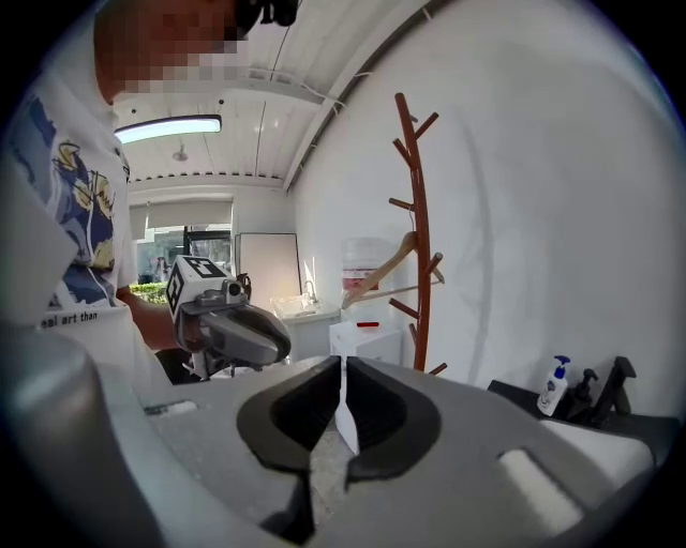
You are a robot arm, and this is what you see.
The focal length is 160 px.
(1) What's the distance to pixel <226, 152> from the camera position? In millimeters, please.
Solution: Approx. 1818 mm.
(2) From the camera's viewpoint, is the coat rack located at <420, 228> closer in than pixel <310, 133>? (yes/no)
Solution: Yes.
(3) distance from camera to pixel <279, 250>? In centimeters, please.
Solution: Approx. 257.3 cm.
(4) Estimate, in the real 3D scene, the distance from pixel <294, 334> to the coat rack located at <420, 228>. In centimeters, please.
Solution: Approx. 122.0 cm.
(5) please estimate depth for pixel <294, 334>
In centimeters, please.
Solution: Approx. 124.2 cm.
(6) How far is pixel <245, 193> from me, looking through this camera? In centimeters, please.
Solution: Approx. 273.6 cm.
